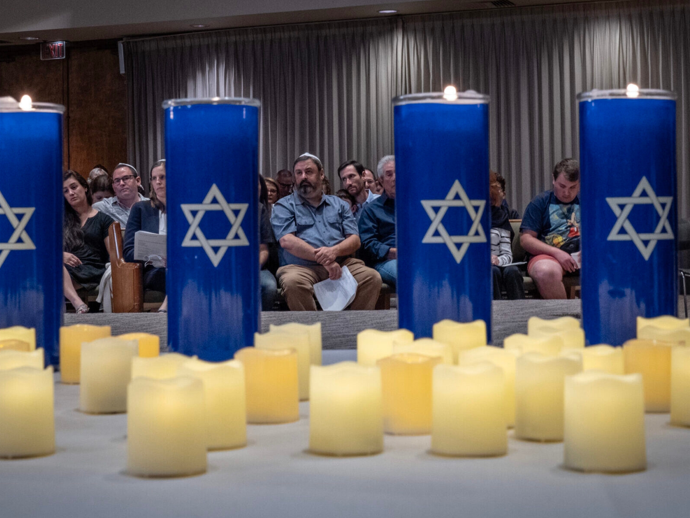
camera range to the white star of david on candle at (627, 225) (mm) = 1017
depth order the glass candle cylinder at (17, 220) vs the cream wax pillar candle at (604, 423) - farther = glass candle cylinder
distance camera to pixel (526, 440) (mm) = 852
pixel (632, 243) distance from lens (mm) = 1017
